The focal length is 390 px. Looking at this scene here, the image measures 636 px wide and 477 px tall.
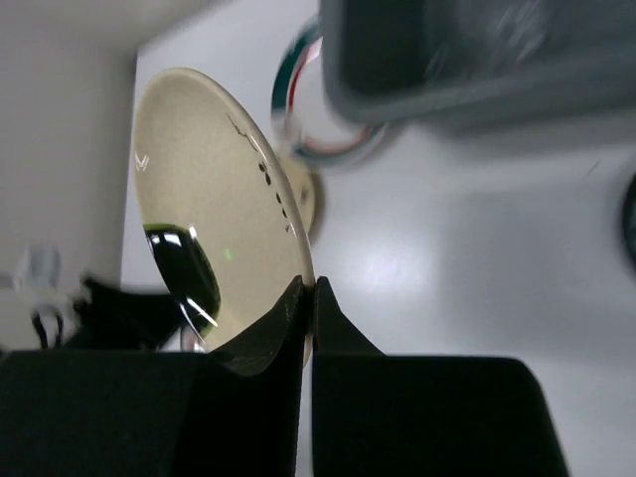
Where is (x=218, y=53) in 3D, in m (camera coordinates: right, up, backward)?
(-0.171, 0.286, -0.608)

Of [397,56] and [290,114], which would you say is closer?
[397,56]

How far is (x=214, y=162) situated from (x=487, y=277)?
10.67 inches

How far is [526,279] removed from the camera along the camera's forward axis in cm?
33.5

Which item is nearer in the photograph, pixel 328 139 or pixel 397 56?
pixel 397 56

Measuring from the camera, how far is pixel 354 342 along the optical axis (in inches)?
3.37

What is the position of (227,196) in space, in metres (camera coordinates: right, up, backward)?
(-0.048, 0.019, -0.187)

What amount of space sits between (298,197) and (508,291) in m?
0.259

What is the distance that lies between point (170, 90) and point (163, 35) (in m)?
0.655

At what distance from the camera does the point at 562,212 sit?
0.323 meters

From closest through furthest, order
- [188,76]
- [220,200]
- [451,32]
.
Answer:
[188,76]
[220,200]
[451,32]

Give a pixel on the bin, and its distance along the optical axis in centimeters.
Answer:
(477, 50), 36.4 centimeters

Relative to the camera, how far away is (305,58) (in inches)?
19.59

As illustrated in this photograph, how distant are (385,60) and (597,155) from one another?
0.188m

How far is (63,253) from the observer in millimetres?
706

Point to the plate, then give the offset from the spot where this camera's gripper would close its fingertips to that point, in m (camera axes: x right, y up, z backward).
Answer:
(220, 208), offset (-0.047, 0.033, -0.045)

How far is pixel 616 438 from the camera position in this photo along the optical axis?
0.953 feet

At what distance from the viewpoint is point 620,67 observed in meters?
0.207

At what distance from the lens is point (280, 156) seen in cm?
50.4
